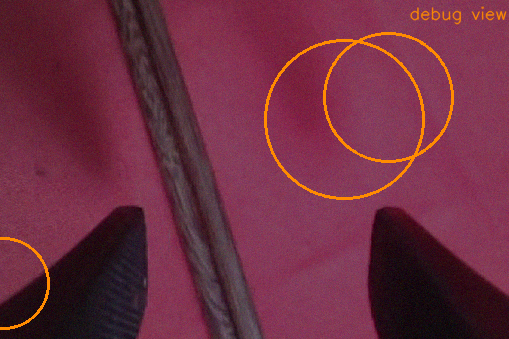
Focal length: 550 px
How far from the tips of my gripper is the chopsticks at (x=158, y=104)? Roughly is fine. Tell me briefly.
Looks like 4 cm.

